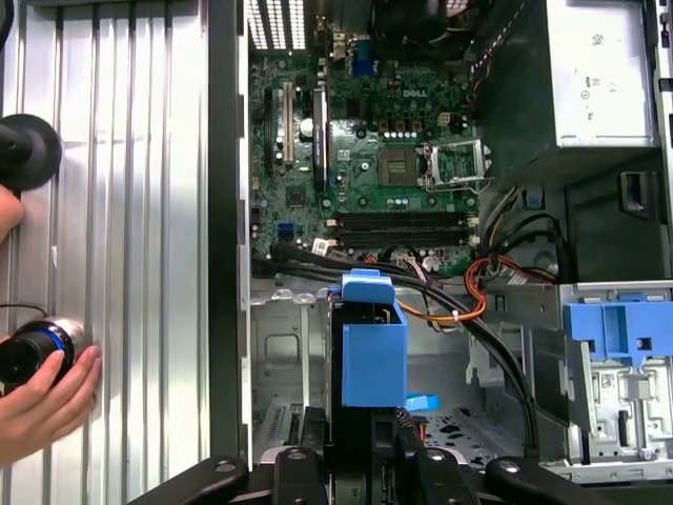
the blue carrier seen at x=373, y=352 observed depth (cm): 12
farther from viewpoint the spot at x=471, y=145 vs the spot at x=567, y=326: spot at x=471, y=145
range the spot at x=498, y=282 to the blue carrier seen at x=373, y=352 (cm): 33
